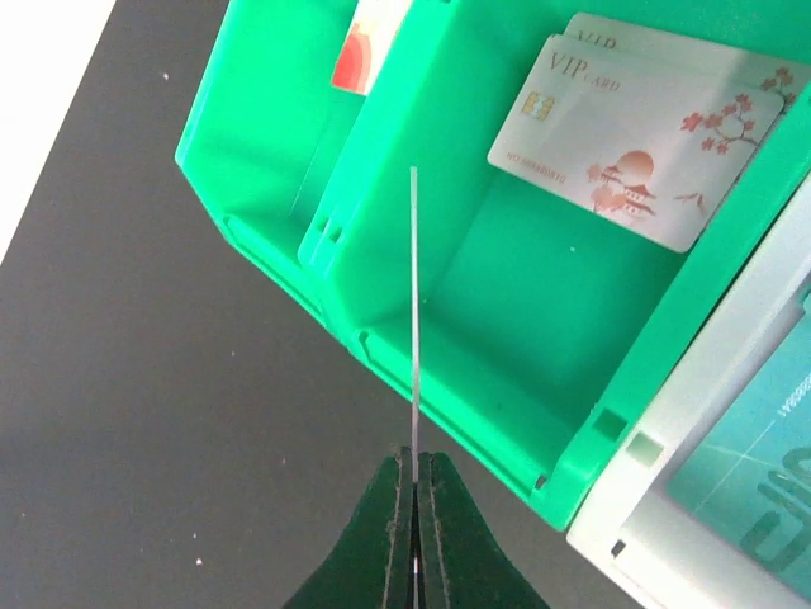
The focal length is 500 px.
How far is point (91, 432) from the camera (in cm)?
46.0
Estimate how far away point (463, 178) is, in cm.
21.1
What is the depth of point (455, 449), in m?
0.24
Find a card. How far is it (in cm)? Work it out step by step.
Position in the image: (643, 140)
Edge pixels: (596, 212), (667, 65)
Span in the image = sqrt((667 - 596)^2 + (212 - 65)^2) = 163 px
True span: about 5.4 cm
Distance = focal length * true span / span in the image = 500 * 5.4 / 163 = 16.6 cm
